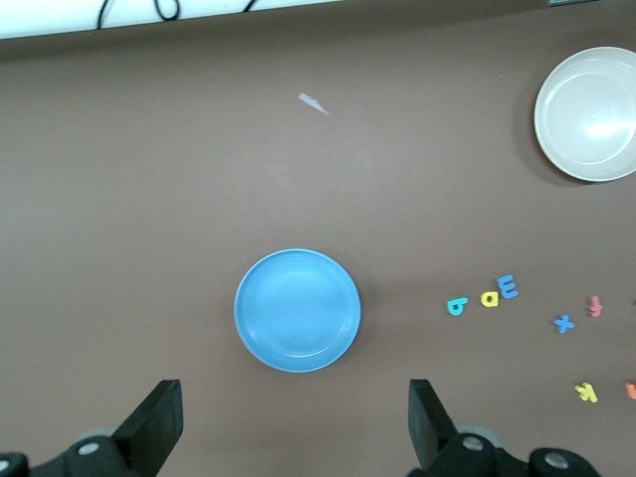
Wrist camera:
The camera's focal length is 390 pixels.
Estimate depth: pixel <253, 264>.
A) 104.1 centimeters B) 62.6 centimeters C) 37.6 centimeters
B
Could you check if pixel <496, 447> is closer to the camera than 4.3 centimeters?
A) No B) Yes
A
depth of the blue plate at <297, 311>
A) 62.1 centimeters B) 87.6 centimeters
A
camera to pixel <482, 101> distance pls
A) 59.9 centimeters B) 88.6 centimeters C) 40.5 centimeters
A
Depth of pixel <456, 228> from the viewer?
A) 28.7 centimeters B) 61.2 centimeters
B
